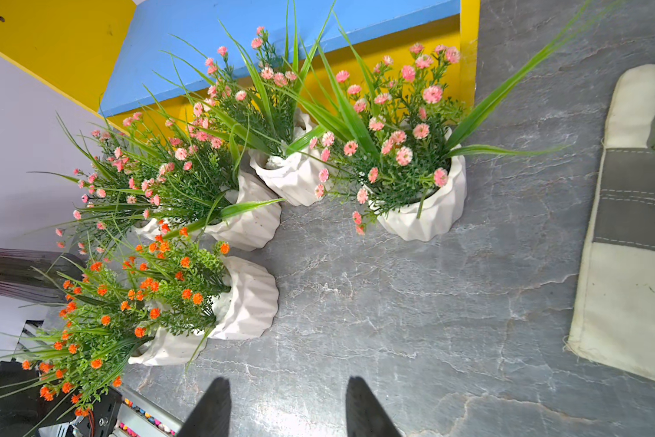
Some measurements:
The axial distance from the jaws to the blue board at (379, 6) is 21.3 cm.
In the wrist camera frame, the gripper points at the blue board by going up.
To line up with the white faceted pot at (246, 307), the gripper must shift left.
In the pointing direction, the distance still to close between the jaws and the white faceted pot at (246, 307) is 18.2 cm.
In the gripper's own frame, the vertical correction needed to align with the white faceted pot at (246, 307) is 12.0 cm down.
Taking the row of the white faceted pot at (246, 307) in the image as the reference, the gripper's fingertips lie below it.
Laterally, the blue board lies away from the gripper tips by 7.1 cm to the right.
